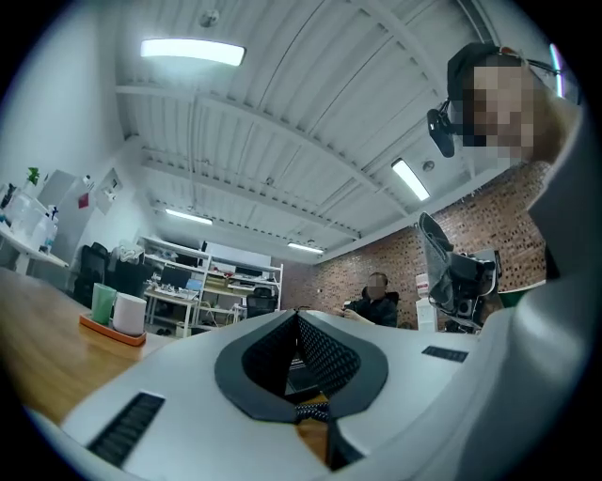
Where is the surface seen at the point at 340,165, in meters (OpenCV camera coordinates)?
(0.601, -1.101, 1.937)

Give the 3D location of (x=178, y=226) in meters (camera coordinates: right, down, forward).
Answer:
(-3.404, -0.350, 3.260)

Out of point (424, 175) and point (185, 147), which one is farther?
point (424, 175)

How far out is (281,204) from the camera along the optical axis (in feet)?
9.823

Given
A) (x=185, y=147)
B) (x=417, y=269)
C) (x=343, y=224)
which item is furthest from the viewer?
(x=343, y=224)

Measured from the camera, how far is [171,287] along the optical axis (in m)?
2.100

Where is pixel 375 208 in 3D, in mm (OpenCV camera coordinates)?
(1802, -743, 3088)

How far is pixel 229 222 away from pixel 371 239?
3.977m

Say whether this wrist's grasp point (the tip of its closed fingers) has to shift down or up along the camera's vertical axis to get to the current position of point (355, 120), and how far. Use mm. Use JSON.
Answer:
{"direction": "up", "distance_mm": 1599}

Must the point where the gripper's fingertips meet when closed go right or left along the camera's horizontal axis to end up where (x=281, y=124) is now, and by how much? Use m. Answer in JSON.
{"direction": "left", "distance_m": 0.231}

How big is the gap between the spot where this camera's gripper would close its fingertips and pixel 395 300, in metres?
1.557

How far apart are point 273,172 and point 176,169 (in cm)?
183.0

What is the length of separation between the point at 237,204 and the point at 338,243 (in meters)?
3.456

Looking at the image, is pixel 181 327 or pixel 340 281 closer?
pixel 181 327

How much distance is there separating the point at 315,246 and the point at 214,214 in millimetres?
3383

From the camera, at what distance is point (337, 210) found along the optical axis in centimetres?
326.2

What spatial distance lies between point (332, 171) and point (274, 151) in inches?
39.66

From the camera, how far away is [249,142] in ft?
5.754

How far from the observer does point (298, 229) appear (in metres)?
4.067

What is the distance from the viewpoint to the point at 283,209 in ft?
9.808

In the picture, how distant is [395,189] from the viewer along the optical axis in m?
2.495

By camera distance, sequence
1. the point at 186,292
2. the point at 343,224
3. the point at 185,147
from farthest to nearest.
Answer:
the point at 343,224 → the point at 186,292 → the point at 185,147

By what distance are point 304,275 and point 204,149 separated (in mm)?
5275

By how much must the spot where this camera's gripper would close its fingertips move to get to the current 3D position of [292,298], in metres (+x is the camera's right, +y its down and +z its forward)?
(-0.349, 2.581, 5.923)

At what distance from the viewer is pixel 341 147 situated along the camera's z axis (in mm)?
1826

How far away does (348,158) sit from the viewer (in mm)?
1997
